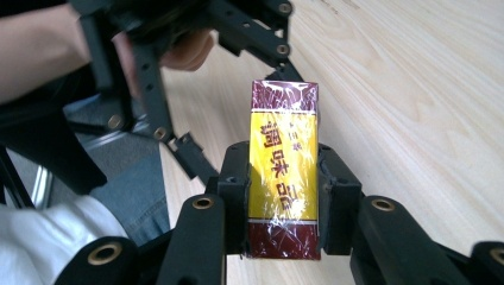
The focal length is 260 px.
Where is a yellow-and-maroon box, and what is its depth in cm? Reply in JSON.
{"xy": [284, 139], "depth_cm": 9.1}
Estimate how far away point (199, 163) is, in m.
0.13
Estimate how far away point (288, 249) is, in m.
0.08
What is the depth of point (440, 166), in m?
0.20
